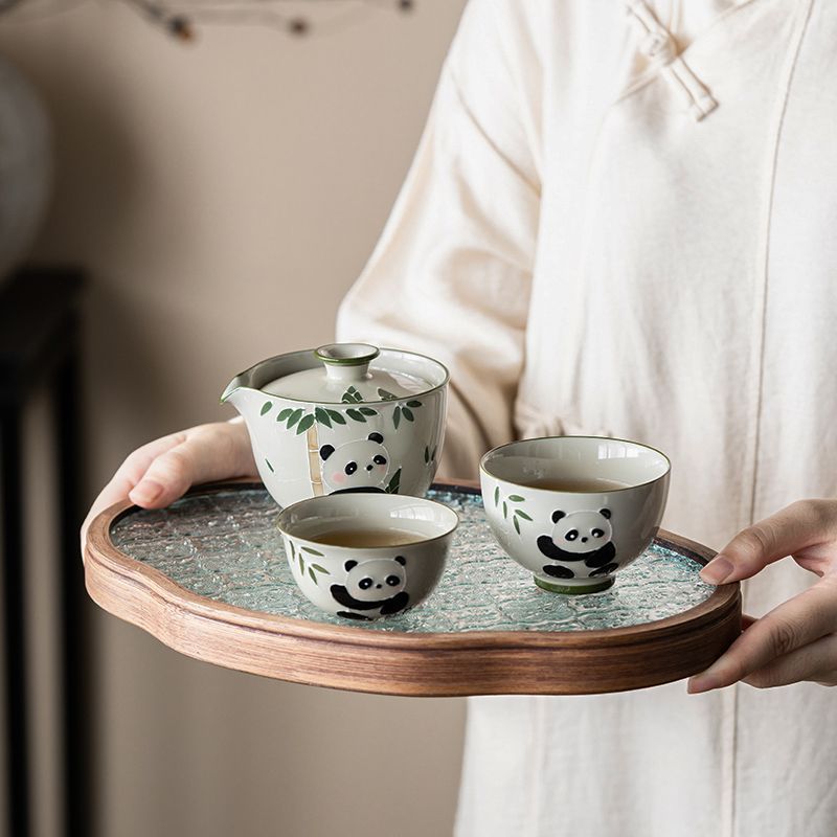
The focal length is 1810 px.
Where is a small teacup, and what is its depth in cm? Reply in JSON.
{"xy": [573, 505], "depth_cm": 80.4}
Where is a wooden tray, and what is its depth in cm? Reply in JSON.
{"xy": [425, 645], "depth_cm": 76.8}
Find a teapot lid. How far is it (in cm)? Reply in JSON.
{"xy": [358, 375], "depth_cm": 87.9}
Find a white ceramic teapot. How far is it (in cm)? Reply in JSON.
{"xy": [342, 421], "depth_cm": 84.9}
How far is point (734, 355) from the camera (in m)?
1.015
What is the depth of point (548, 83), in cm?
105.1
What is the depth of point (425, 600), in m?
0.811
